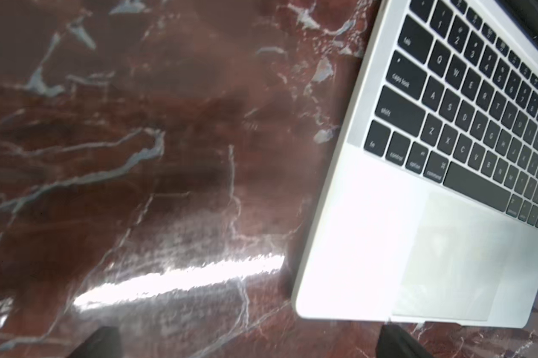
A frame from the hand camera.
Before grasping the laptop, should you move the gripper right? Answer yes or no.
=> Yes.
What's the depth of the laptop in this frame? Roughly is fine. Answer in a sentence.
=> It's roughly 197 mm from the lens.
